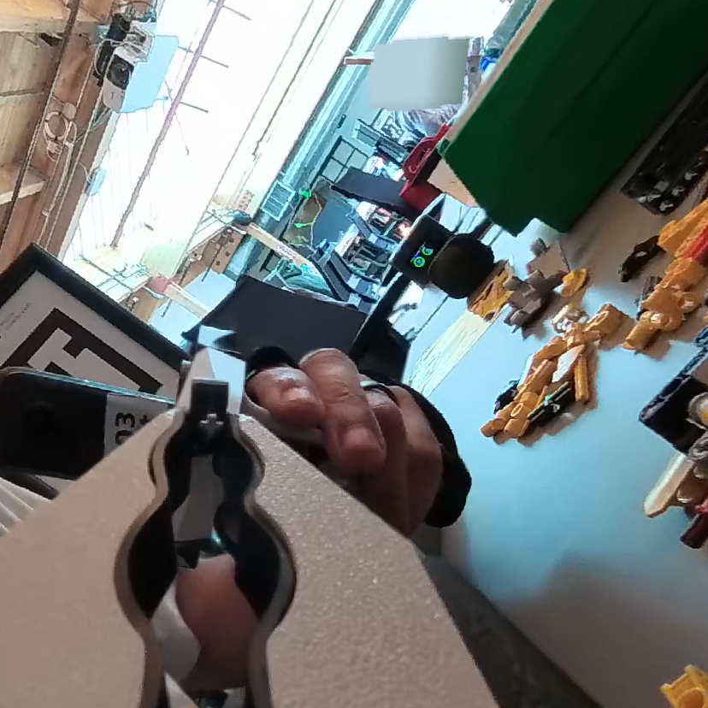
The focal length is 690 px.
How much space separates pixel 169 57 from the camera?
4959mm

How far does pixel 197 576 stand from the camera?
47.4cm

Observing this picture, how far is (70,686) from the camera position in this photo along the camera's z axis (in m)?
0.07

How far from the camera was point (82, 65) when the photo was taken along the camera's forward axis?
5018 mm

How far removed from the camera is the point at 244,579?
104mm

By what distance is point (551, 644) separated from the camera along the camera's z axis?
215mm
